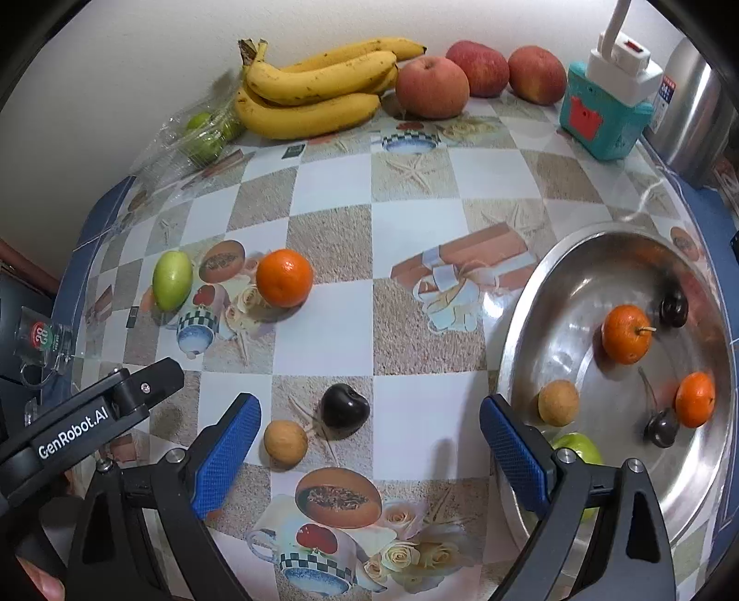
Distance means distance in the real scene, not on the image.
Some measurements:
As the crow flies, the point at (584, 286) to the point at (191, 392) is 11.5 inches.
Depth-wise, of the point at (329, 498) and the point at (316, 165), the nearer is the point at (329, 498).
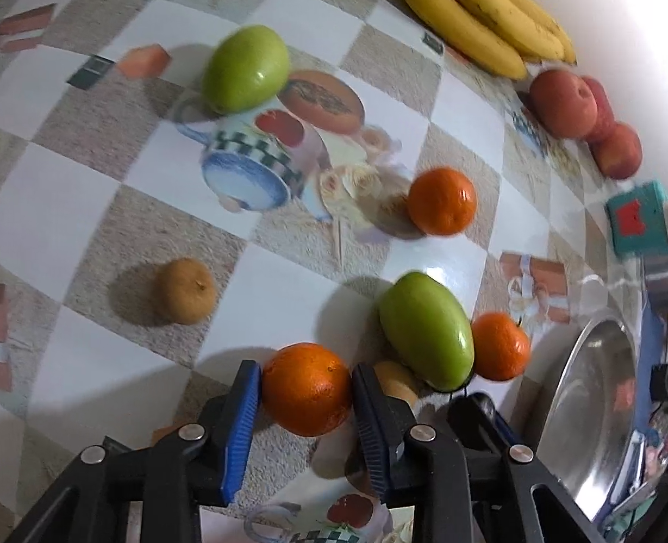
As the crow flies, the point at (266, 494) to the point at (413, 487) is 3.9 inches.
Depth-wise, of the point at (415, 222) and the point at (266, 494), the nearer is the point at (266, 494).
